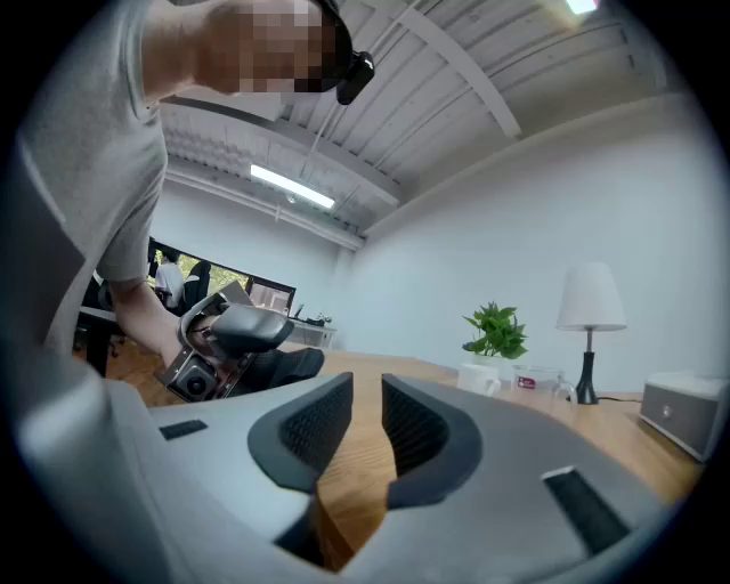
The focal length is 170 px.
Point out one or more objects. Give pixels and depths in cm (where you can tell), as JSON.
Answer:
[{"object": "mug", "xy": [480, 378], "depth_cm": 26.7}, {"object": "glass cup", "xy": [536, 383]}]

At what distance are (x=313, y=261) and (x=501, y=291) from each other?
328.4 cm

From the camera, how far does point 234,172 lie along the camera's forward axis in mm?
2429

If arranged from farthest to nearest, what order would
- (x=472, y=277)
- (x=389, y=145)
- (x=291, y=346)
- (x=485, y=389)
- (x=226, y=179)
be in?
(x=226, y=179) > (x=389, y=145) > (x=472, y=277) > (x=291, y=346) > (x=485, y=389)

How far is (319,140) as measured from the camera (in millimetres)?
1770

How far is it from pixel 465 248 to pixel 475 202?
0.496 meters

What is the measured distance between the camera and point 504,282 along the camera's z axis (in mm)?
1075

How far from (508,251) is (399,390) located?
151.1cm

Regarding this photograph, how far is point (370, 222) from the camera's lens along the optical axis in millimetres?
3164

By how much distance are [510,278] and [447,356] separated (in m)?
0.788

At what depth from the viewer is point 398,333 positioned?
1.877 metres

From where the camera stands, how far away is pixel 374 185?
2.154 m

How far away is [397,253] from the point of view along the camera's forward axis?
2293mm

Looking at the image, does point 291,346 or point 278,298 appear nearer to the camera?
point 291,346

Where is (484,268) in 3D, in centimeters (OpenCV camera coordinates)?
(96.3, -16.8, 124.0)

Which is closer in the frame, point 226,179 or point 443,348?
point 443,348

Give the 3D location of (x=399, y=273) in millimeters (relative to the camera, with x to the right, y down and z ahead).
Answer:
(430, -204, 2144)

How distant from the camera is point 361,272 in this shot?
9.996ft
